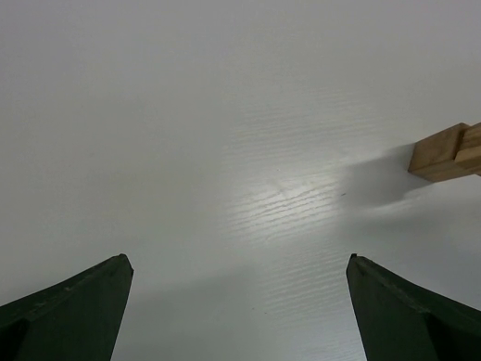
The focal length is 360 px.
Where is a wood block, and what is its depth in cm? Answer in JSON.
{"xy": [432, 163], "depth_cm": 28.8}
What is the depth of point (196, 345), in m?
0.288
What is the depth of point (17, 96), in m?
0.279
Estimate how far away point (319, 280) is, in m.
0.305
